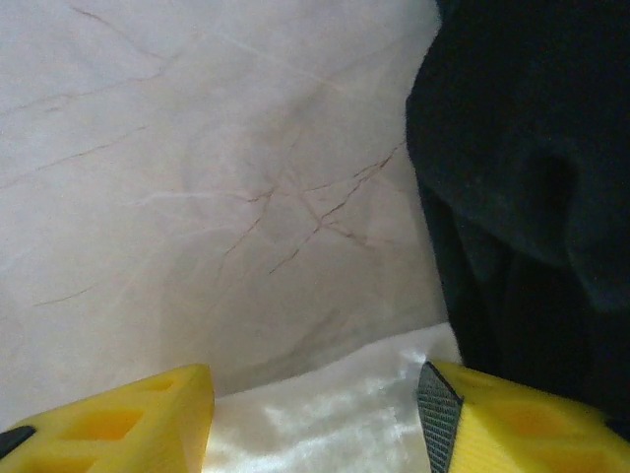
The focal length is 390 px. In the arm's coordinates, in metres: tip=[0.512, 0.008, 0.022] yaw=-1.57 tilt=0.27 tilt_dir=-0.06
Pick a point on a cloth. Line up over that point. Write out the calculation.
Cloth: at (345, 418)
Where the gripper would land: (316, 376)
Gap right in the image ≈ 0.007 m
Gap up in the image ≈ -0.013 m
Image right, in the arm's axes = (cos(yaw), sin(yaw)) = (cos(-1.57), sin(-1.57)) = (0.001, -1.000)
Image up, in the arm's axes = (-sin(yaw), cos(yaw)) = (1.000, 0.001)
Move = gap right × image right + gap up × image up = 0.007 × (0.001, -1.000) + (-0.013) × (1.000, 0.001) = (-0.013, -0.007) m
New position = tip + move = (0.512, 0.008) + (-0.013, -0.007) = (0.499, 0.001) m
Distance to move = √((-0.013)² + (-0.007)²) = 0.015 m
Lined up already (within 0.02 m)? 0.015 < 0.02, so yes
